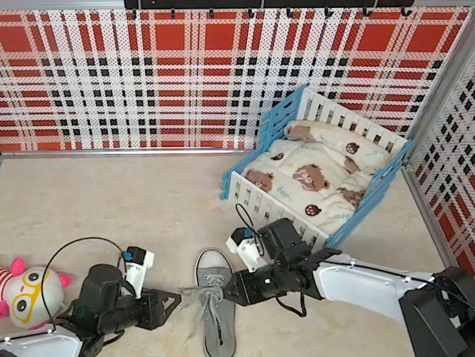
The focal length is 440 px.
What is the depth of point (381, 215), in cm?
109.5
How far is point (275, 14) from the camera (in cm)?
96.6
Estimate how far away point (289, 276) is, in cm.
71.6
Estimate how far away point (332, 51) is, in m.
1.049
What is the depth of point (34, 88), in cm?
113.6
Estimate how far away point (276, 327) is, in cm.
91.4
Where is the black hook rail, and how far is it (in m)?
(172, 1), 0.899 m
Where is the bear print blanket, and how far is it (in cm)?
(327, 176), 103.9 cm
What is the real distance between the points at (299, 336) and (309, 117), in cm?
54.2
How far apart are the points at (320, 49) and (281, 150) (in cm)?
25.2
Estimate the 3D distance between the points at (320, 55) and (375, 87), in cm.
18.7
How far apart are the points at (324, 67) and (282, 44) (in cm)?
13.3
